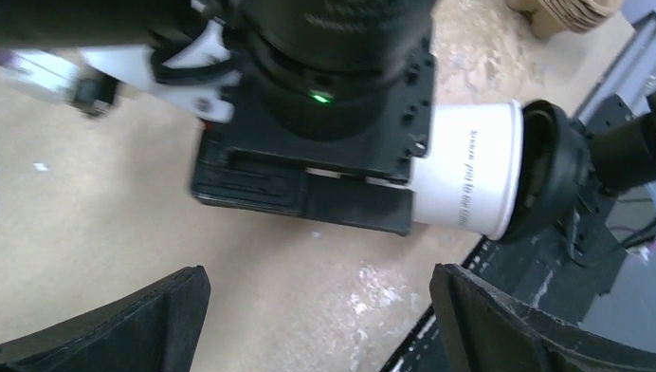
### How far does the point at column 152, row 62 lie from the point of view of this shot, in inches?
6.0

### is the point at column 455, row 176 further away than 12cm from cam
Yes

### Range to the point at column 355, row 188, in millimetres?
188

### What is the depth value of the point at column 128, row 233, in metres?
0.238

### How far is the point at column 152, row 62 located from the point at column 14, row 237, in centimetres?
14.1

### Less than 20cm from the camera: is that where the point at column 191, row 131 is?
No

